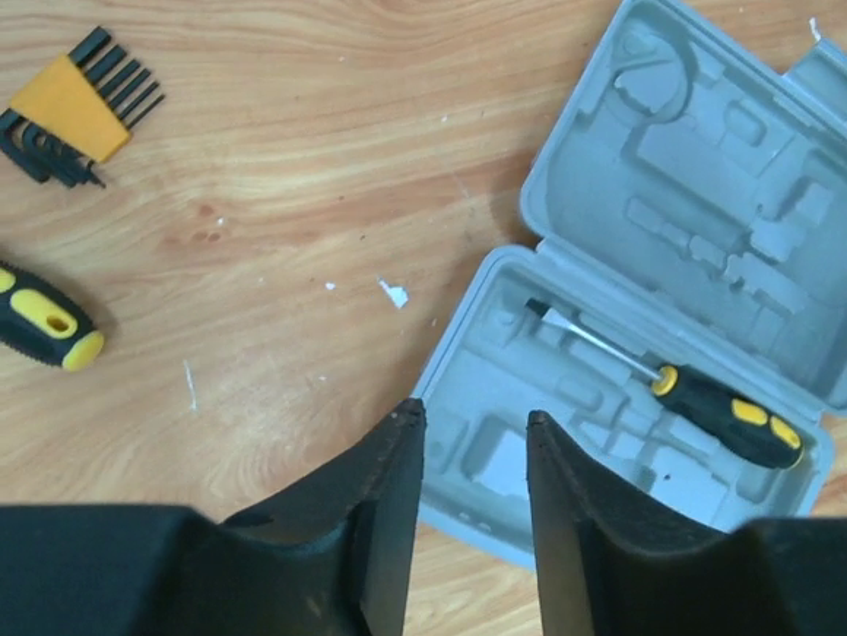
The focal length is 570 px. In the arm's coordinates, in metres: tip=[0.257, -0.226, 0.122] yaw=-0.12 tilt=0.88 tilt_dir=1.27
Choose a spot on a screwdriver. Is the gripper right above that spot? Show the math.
Screwdriver: pixel (754, 433)
Where the gripper would land: (433, 389)
Offset right in the picture ~ 0.149 m
Offset up in the picture ~ -0.020 m
Picture right, in the arm's axes = (cos(yaw), sin(yaw)) = (cos(-0.12), sin(-0.12)) = (0.993, -0.120)
Picture up, in the arm's axes = (-sin(yaw), cos(yaw)) = (0.120, 0.993)
Move = offset right * picture right + offset up * picture up = 0.149 * (0.993, -0.120) + (-0.020) * (0.120, 0.993) = (0.146, -0.038) m
Target = tip + move = (0.257, -0.226) + (0.146, -0.038) = (0.403, -0.264) m
Length of the move = sqrt(0.146**2 + (-0.038)**2) = 0.151 m
Lined up (within 0.02 m)? 0.151 >= 0.02, so no
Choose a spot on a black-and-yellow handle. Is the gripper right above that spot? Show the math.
Black-and-yellow handle: pixel (44, 323)
Where the gripper would land: (433, 389)
Offset right in the picture ~ -0.141 m
Offset up in the picture ~ 0.023 m
Picture right, in the arm's axes = (cos(yaw), sin(yaw)) = (cos(-0.12), sin(-0.12)) = (0.993, -0.120)
Picture up, in the arm's axes = (-sin(yaw), cos(yaw)) = (0.120, 0.993)
Move = offset right * picture right + offset up * picture up = -0.141 * (0.993, -0.120) + 0.023 * (0.120, 0.993) = (-0.137, 0.040) m
Target = tip + move = (0.257, -0.226) + (-0.137, 0.040) = (0.120, -0.186) m
Length of the move = sqrt((-0.137)**2 + 0.040**2) = 0.143 m
Lined up (within 0.02 m)? 0.143 >= 0.02, so no
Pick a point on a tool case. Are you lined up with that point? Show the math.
Tool case: pixel (725, 233)
Where the gripper would land: (433, 389)
Offset right in the picture ~ 0.141 m
Offset up in the picture ~ 0.074 m
Picture right, in the arm's axes = (cos(yaw), sin(yaw)) = (cos(-0.12), sin(-0.12)) = (0.993, -0.120)
Picture up, in the arm's axes = (-sin(yaw), cos(yaw)) = (0.120, 0.993)
Move = offset right * picture right + offset up * picture up = 0.141 * (0.993, -0.120) + 0.074 * (0.120, 0.993) = (0.149, 0.057) m
Target = tip + move = (0.257, -0.226) + (0.149, 0.057) = (0.406, -0.169) m
Length of the move = sqrt(0.149**2 + 0.057**2) = 0.160 m
Lined up (within 0.02 m)? 0.160 >= 0.02, so no
